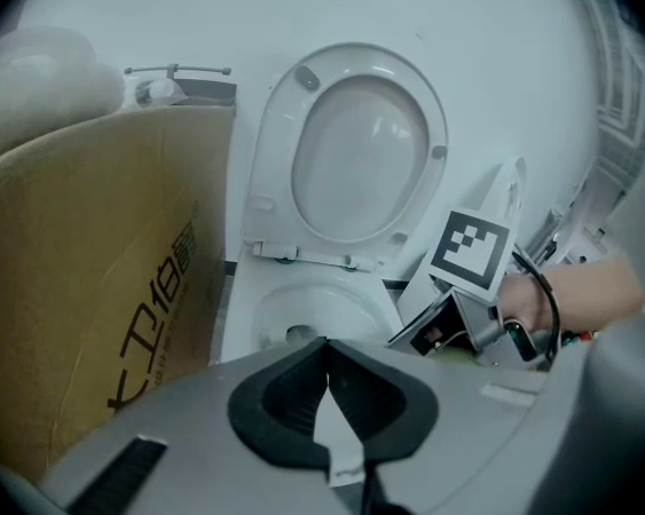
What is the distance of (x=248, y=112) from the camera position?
34.9cm

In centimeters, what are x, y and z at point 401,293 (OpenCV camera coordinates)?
(50.7, 23.3, 104.8)

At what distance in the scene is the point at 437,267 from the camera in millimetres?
128

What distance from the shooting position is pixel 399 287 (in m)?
1.049

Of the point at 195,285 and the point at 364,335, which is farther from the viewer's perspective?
the point at 364,335

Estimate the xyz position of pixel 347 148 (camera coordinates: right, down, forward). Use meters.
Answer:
(0.042, -0.181, 0.256)

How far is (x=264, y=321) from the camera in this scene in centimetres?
35.4

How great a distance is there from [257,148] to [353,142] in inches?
6.01

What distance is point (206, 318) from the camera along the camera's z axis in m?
0.433

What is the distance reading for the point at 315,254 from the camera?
15.21 inches

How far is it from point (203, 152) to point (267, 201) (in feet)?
0.545

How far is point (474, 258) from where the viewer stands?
0.109 m

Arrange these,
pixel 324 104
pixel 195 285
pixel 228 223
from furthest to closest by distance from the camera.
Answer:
pixel 228 223 → pixel 195 285 → pixel 324 104

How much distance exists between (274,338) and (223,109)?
1.707ft

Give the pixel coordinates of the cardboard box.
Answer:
[79, 271]

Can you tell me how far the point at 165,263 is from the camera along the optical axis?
0.671ft

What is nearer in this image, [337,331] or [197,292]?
[197,292]

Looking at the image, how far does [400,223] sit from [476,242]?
255 millimetres
